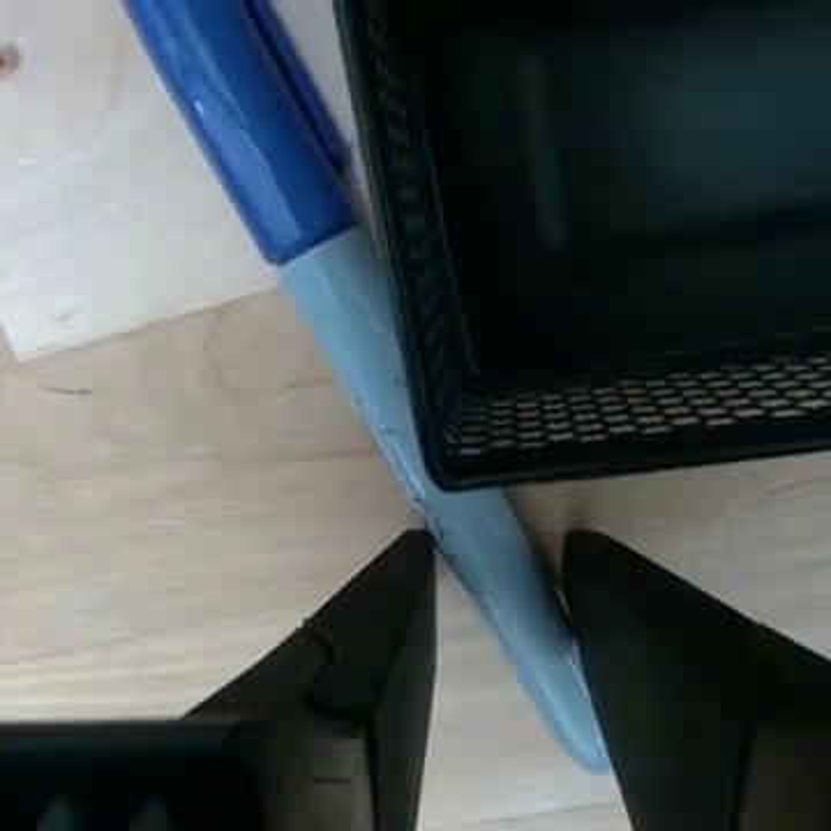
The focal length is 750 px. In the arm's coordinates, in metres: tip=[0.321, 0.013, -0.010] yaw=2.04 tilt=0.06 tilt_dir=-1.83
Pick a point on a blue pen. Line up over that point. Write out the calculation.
Blue pen: at (243, 116)
Going straight down, the gripper lands at: (500, 553)
Gap right in the picture ≈ -0.032 m
Gap up in the picture ≈ 0.059 m
Picture right, in the arm's axes = (cos(yaw), sin(yaw)) = (cos(2.04), sin(2.04)) = (-0.452, 0.892)
Picture up, in the arm's axes = (-sin(yaw), cos(yaw)) = (-0.892, -0.452)
Move = gap right × picture right + gap up × picture up = -0.032 × (-0.452, 0.892) + 0.059 × (-0.892, -0.452) = (-0.038, -0.055) m
Target = tip + move = (0.321, 0.013) + (-0.038, -0.055) = (0.283, -0.042) m
Distance to move = √((-0.038)² + (-0.055)²) = 0.067 m
Already lined up (within 0.02 m)? 0.067 ≥ 0.02, so no
